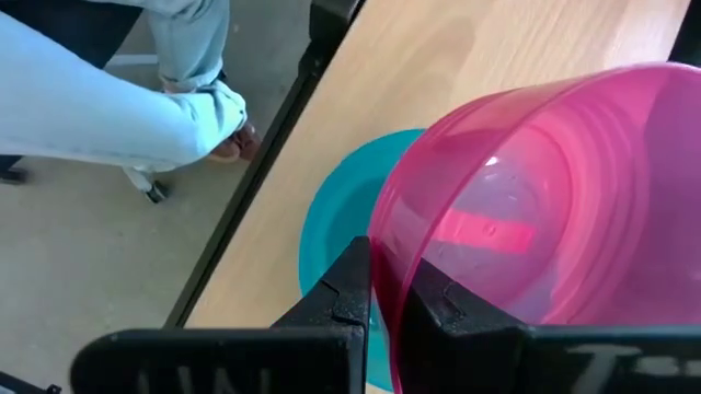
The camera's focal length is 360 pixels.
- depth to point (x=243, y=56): 95.4 cm.
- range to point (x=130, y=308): 87.1 cm.
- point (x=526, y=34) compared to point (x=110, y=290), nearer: Point (x=526, y=34).
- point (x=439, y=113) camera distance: 20.6 cm.
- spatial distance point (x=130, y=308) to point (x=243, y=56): 70.4 cm.
